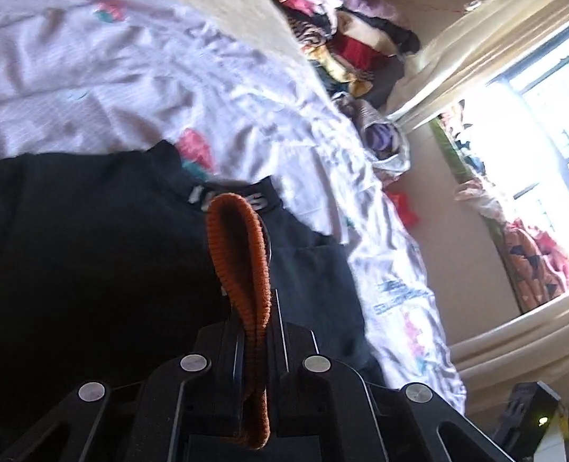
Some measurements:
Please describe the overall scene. A dark garment is laid out on a pale, patterned sheet, with black gripper parts and an orange strip in the foreground. A pile of assorted fabrics lies near the top of the view. Bright light enters through a window with pale curtains on the right.
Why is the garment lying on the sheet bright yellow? The garment lying on the sheet is not bright yellow; it is dark, appearing black or navy.
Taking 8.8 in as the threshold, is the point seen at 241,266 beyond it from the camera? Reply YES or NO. NO
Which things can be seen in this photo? The photo shows a dark garment, a patterned sheet, an orange strip of material, a pile of clothes or fabrics, curtains, a window and parts of a black gripper.
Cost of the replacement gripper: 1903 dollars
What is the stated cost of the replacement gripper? The stated cost of the replacement gripper is 1903 dollars.
